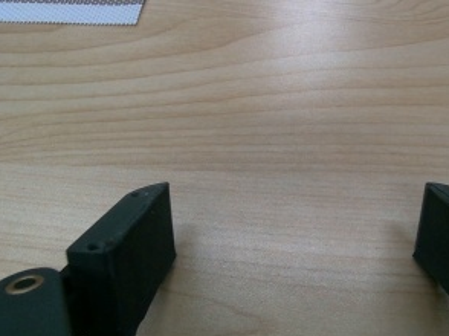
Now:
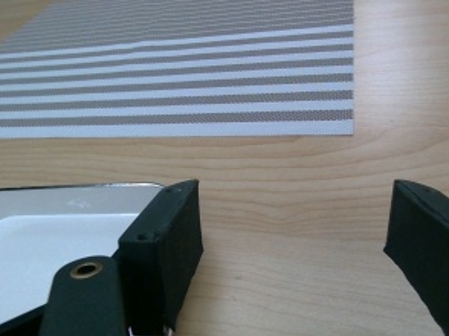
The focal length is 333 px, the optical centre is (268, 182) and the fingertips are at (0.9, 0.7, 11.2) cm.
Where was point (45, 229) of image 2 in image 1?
out of view
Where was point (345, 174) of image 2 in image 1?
[108, 77]
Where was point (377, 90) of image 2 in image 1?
out of view
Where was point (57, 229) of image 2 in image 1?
out of view
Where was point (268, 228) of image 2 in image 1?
out of view
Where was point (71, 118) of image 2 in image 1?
out of view
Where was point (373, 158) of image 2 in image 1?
[153, 55]
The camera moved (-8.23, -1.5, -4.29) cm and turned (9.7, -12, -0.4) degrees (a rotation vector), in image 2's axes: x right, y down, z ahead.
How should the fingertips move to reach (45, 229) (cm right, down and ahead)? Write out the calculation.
Match in image 1: out of view, so can't triangulate
Estimated depth: about 20.2 cm
Right of the camera: about -13.7 cm
Down from the camera: about 2.9 cm
From the fingertips = (right, down, depth) - fingertips = (-13.7, 2.9, 20.2) - (0.9, 0.7, 11.2) = (-14.6, 2.2, 9.0) cm
Between the fingers? no
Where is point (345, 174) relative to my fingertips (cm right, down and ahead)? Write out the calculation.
Match in image 1: (108, 77)
Lens distortion: small
Without the rotation = (108, 77) rotated by (-9.7, 12, 0.4) degrees = (192, 141)
Parallax in x = 192 - 345 = -153 px
Pixels from centre = 192 - 268 = -76 px
Depth = (focal length * move right - pixels from centre * move ahead) / parallax = (333 * (-8.23) - (-76) * (-4.29)) / (-153) = (-2740.59 - 326.04) / (-153) = -3066.63 / (-153) = 20.0 cm
Right of the camera = (x - centre x) * depth / focal length = (345 - 268) * 20.0 / 333 = 4.6 cm
Down from the camera = (y - centre y) * depth / focal length = (174 - 182) * 20.0 / 333 = -0.5 cm
From the fingertips = (right, down, depth) - fingertips = (4.6, -0.5, 20.0) - (0.9, 0.7, 11.2) = (3.7, -1.2, 8.8) cm
Between the fingers? no
